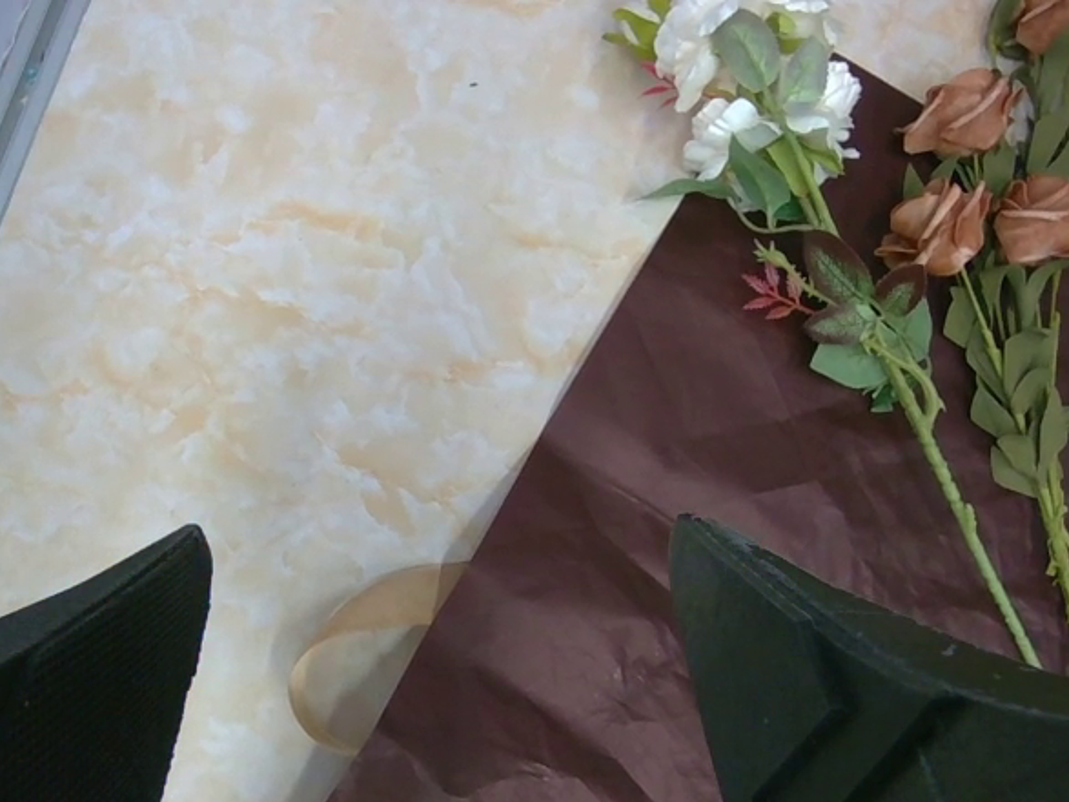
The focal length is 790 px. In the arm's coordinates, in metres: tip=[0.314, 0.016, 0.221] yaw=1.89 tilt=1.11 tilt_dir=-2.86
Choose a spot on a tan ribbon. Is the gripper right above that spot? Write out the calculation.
Tan ribbon: pixel (401, 600)
Spot straight below the gripper: (421, 589)
Offset right in the image ≈ -0.008 m
Offset up in the image ≈ -0.005 m
Image right, in the arm's axes = (cos(yaw), sin(yaw)) = (cos(1.89), sin(1.89)) = (-0.314, 0.949)
Image up, in the arm's axes = (-sin(yaw), cos(yaw)) = (-0.949, -0.314)
Move = offset right · image right + offset up · image up = -0.008 · (-0.314, 0.949) + (-0.005) · (-0.949, -0.314) = (0.007, -0.006) m
New position = tip + move = (0.314, 0.016) + (0.007, -0.006) = (0.321, 0.010) m
Distance to move = √(0.007² + (-0.006)²) = 0.009 m
Lined up (within 0.02 m)? 0.009 < 0.02, so yes
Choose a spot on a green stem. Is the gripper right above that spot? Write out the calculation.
Green stem: pixel (922, 423)
Spot straight below the gripper: (421, 589)
Offset right in the image ≈ 0.224 m
Offset up in the image ≈ 0.071 m
Image right, in the arm's axes = (cos(yaw), sin(yaw)) = (cos(1.89), sin(1.89)) = (-0.314, 0.949)
Image up, in the arm's axes = (-sin(yaw), cos(yaw)) = (-0.949, -0.314)
Move = offset right · image right + offset up · image up = 0.224 · (-0.314, 0.949) + 0.071 · (-0.949, -0.314) = (-0.138, 0.190) m
New position = tip + move = (0.314, 0.016) + (-0.138, 0.190) = (0.176, 0.206) m
Distance to move = √((-0.138)² + 0.190²) = 0.235 m
Lined up (within 0.02 m)? 0.235 ≥ 0.02, so no
